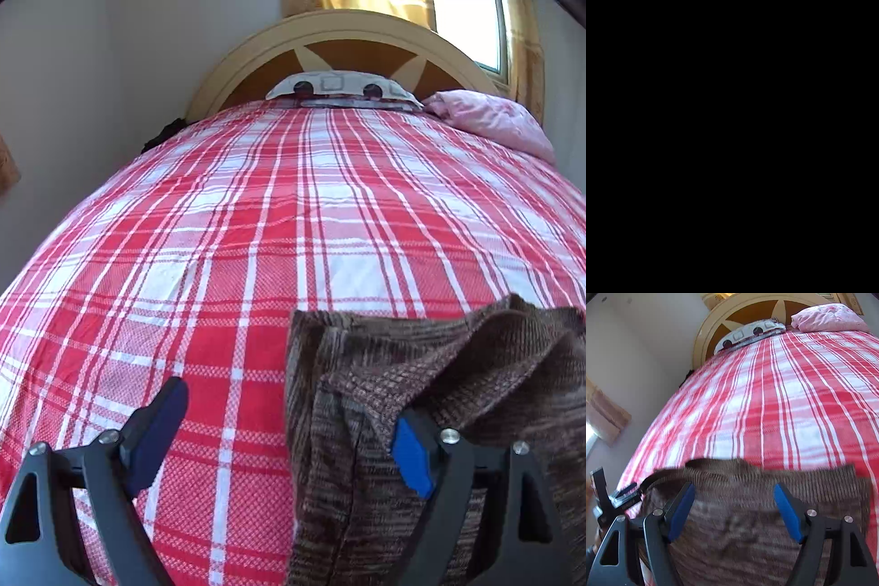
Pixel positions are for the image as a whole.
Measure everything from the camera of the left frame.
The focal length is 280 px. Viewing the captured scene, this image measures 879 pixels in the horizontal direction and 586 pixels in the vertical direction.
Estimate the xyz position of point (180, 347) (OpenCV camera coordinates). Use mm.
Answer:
(-79, 38, 178)

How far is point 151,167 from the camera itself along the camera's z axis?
52.6 centimetres

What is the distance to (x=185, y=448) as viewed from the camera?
12.9 centimetres

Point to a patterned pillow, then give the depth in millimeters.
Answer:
(340, 88), 864 millimeters

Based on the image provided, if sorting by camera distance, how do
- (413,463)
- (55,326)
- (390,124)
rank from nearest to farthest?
(413,463)
(55,326)
(390,124)

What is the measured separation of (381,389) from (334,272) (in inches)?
4.41

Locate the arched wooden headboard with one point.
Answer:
(331,49)

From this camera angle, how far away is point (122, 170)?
0.590 meters

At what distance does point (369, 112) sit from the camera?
0.816 m

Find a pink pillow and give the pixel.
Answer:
(493,119)

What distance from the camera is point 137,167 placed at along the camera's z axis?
55.8 centimetres

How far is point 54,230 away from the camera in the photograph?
1.289 feet

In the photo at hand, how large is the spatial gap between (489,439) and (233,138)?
2.387 ft

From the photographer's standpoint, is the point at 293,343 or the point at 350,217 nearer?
the point at 293,343

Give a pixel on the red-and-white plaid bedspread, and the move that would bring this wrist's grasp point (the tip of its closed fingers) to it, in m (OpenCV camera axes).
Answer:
(264, 252), offset (-0.018, -0.077, 0.111)

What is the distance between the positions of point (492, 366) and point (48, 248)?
56.3 centimetres

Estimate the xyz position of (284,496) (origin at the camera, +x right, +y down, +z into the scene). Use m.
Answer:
(-0.003, 0.102, 0.111)

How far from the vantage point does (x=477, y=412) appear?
0.111m

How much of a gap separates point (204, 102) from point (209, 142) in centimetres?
93.5

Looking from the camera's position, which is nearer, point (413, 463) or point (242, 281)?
point (413, 463)

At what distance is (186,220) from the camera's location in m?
0.305

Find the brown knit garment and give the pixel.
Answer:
[488, 405]
